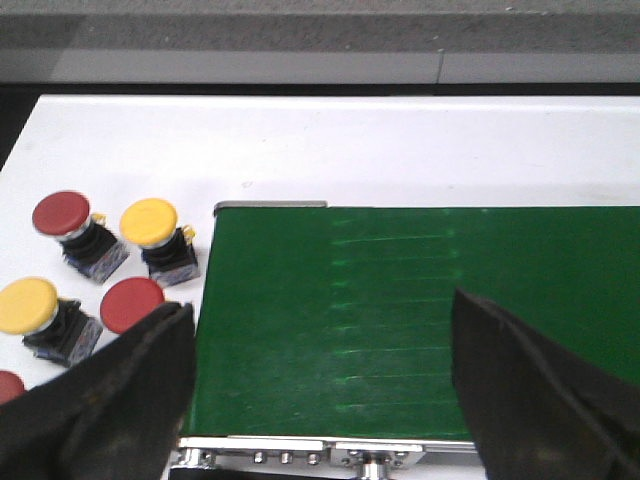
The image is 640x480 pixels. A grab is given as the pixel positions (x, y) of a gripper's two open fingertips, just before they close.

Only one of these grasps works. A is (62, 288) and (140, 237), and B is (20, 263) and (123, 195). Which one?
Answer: B

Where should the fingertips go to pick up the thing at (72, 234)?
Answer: [[41, 260], [115, 210]]

